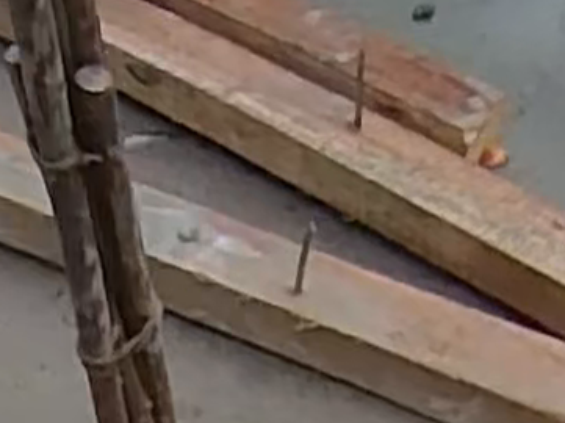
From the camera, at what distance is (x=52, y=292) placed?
72.3cm

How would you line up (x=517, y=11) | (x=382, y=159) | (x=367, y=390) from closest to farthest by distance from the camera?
(x=367, y=390) → (x=382, y=159) → (x=517, y=11)

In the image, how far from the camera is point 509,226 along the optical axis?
0.72 metres

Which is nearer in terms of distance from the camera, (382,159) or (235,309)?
(235,309)

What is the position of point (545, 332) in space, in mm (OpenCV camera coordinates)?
(147, 68, 688)

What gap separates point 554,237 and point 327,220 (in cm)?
14.6

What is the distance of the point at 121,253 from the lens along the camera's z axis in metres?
0.31

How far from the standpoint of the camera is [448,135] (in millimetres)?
786

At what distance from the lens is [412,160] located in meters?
0.76

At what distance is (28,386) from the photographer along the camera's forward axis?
670 mm

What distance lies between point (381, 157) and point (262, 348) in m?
0.15

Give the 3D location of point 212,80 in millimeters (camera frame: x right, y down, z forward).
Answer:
(-48, -88, 822)

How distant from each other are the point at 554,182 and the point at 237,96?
0.22 m

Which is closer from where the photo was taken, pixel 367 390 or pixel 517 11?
pixel 367 390

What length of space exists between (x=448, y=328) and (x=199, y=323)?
14.2cm

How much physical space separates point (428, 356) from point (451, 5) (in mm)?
400

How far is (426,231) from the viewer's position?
0.74m

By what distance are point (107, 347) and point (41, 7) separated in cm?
10.4

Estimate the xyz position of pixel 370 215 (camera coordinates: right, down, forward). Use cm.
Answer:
(5.4, 0.3, 76.2)

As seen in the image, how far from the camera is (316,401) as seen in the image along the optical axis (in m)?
0.68

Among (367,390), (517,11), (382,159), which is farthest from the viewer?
(517,11)

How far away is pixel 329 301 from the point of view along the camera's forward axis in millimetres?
691
